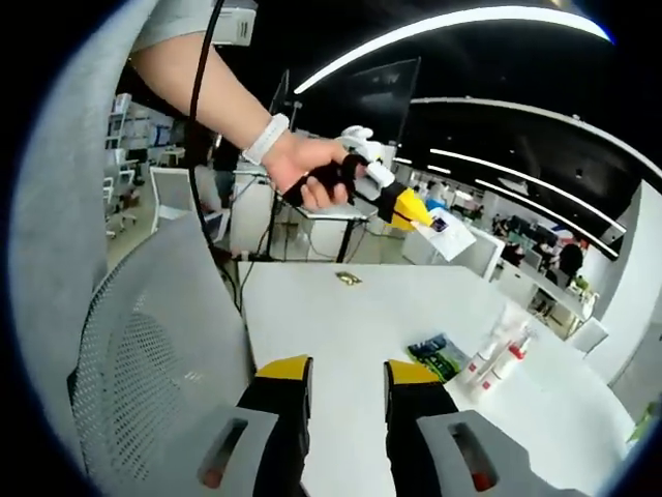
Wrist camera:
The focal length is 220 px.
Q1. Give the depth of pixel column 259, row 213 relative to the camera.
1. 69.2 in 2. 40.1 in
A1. 1

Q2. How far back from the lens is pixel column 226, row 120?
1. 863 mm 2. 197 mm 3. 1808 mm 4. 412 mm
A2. 2

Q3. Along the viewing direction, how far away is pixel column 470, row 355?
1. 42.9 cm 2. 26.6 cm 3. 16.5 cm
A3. 1

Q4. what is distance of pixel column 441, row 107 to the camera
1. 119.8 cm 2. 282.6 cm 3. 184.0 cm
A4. 2

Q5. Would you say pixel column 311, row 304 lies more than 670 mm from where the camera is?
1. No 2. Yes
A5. 1

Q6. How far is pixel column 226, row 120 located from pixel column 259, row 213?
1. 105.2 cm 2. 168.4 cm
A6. 2

